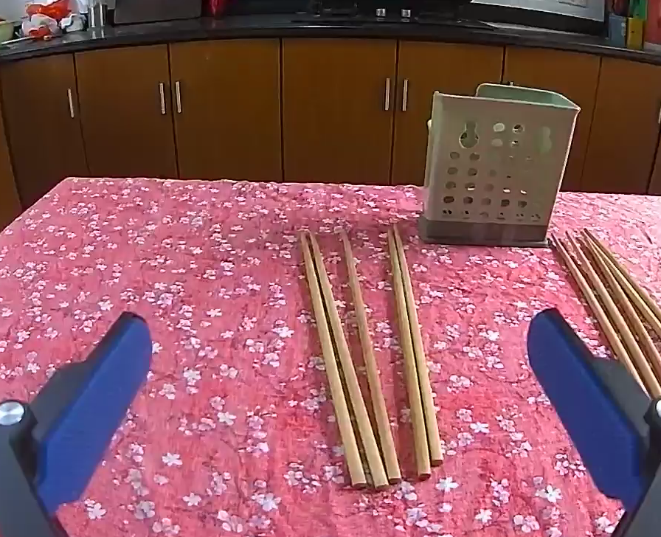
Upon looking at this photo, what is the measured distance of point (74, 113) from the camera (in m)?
1.370

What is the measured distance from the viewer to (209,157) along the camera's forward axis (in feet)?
4.858

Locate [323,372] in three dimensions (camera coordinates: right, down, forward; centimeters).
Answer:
(-0.5, 6.6, 28.1)

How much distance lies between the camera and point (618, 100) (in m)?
1.382

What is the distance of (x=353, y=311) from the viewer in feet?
1.093

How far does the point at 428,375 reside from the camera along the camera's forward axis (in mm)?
272

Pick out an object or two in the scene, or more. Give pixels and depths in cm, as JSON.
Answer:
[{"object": "pale perforated utensil holder", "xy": [495, 170], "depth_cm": 37.1}, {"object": "table", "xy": [48, 299], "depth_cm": 32.1}]

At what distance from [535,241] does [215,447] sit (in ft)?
1.110

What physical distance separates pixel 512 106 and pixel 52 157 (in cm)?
167.4

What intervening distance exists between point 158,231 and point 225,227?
0.068m

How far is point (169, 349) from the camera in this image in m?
0.292

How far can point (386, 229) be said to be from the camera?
43.8 cm

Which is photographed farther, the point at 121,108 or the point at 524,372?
the point at 121,108

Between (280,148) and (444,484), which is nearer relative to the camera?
(444,484)

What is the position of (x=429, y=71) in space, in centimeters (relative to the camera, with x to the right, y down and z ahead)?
(32.2, -62.6, 133.8)

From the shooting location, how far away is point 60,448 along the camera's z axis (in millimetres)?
69

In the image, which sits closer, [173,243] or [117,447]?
[117,447]

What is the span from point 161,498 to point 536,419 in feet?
0.691
